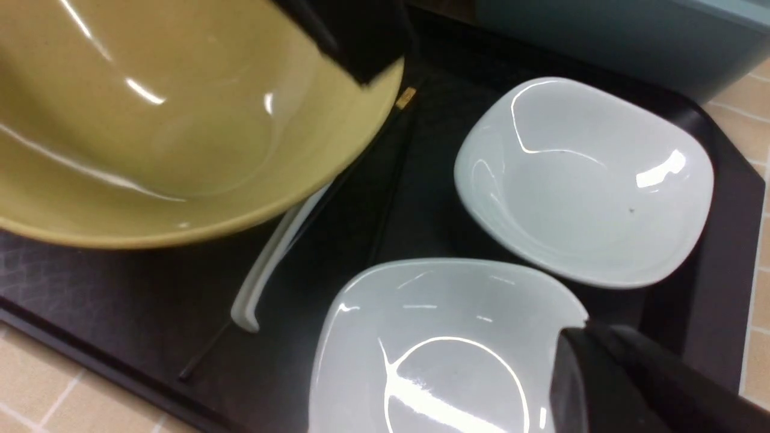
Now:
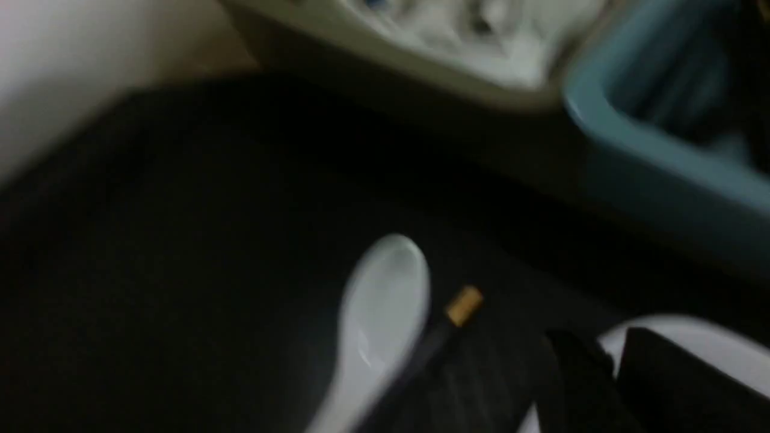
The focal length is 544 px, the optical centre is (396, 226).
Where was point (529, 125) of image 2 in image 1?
out of view
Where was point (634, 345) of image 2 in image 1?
on the gripper
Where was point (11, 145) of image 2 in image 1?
out of view
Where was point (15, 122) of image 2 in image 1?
out of view
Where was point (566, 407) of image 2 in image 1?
on the gripper
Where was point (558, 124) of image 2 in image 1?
out of view
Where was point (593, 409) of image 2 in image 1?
on the gripper
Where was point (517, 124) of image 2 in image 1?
out of view
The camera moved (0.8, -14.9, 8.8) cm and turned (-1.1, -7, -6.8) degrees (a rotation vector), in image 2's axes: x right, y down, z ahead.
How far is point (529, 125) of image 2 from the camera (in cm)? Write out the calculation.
Match in image 1: out of view, so can't triangulate
Depth ≈ 26.9 cm
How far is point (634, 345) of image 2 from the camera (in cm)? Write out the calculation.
Match in image 1: it moves with the camera, so can't triangulate
Depth ≈ 10.3 cm
